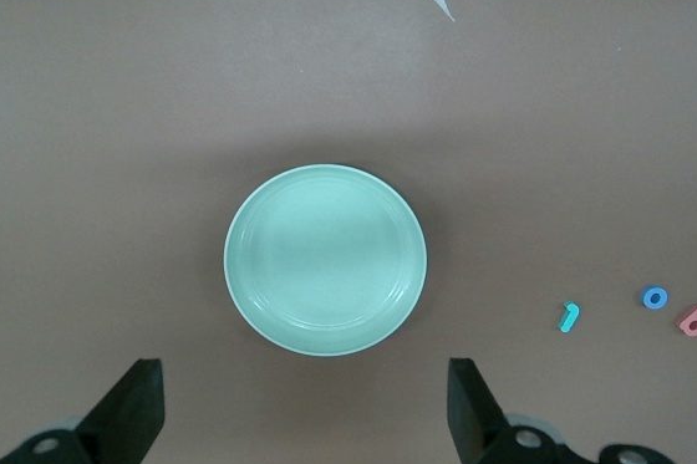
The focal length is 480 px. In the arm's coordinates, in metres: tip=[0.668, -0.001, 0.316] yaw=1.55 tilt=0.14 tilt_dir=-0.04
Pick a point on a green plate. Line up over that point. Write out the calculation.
Green plate: pixel (326, 256)
Spot straight below the gripper: (327, 178)
Gap right in the picture ≈ -0.003 m
Gap up in the picture ≈ -0.084 m
Picture right, in the arm's axes = (cos(yaw), sin(yaw)) = (cos(1.55), sin(1.55)) = (0.021, 1.000)
Picture up, in the arm's axes = (-sin(yaw), cos(yaw)) = (-1.000, 0.021)
Move = gap right × picture right + gap up × picture up = -0.003 × (0.021, 1.000) + (-0.084) × (-1.000, 0.021) = (0.084, -0.005) m
Target = tip + move = (0.668, -0.001) + (0.084, -0.005) = (0.752, -0.006) m
Length of the move = √(0.084² + (-0.005)²) = 0.084 m
Already lined up (within 0.02 m)? 0.084 ≥ 0.02, so no
